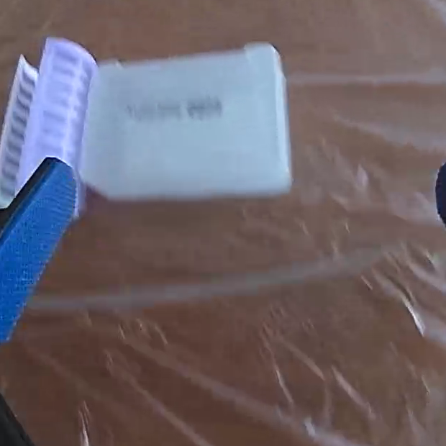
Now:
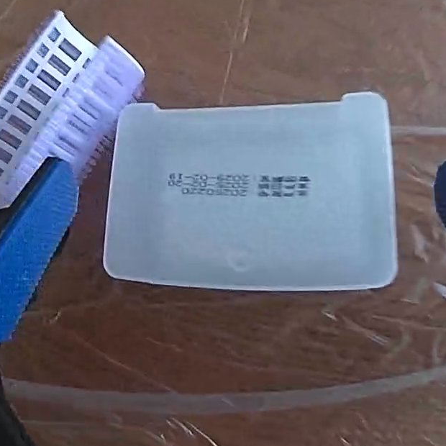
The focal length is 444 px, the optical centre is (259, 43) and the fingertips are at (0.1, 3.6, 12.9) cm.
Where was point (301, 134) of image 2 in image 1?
[214, 77]
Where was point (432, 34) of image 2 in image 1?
[327, 13]
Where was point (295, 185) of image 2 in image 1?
[212, 113]
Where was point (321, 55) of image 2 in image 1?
[243, 34]
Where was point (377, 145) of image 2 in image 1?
[270, 80]
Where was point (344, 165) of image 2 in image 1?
[246, 96]
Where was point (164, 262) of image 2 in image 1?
[123, 181]
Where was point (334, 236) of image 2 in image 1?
[242, 150]
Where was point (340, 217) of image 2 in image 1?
[245, 135]
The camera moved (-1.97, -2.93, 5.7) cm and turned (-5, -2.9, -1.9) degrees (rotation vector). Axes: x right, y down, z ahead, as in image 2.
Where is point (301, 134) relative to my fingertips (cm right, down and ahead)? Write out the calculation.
Same point in image 1: (214, 77)
Lens distortion: small
Without the rotation = (214, 77) rotated by (5, 2.9, 1.9) degrees = (236, 37)
Shift in y = 37 - 134 = -97 px
Pixels from centre = 37 - 43 = -6 px
Depth = (focal length · move down - pixels from centre · move ahead) / shift = (444 · (-2.93) - (-6) · 5.7) / (-97) = (-1300.92 - (-34.2)) / (-97) = -1266.72 / (-97) = 13.1 cm
Right of the camera = (x - centre x) · depth / focal length = (301 - 259) · 13.1 / 444 = 1.2 cm
Down from the camera = (y - centre y) · depth / focal length = (134 - 43) · 13.1 / 444 = 2.7 cm
From the fingertips = (right, down, depth) - fingertips = (1.2, 2.7, 13.1) - (0.1, 3.6, 12.9) = (1.1, -0.9, 0.2) cm
Between the fingers? yes
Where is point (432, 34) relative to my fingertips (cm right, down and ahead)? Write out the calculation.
Same point in image 1: (327, 13)
Lens distortion: too large to triangulate
Depth by eye ≈ 15.9 cm
Right of the camera ≈ 6.6 cm
Down from the camera ≈ -0.3 cm
From the fingertips = (right, down, depth) - fingertips = (6.6, -0.3, 15.9) - (0.1, 3.6, 12.9) = (6.5, -3.9, 3.0) cm
Between the fingers? no
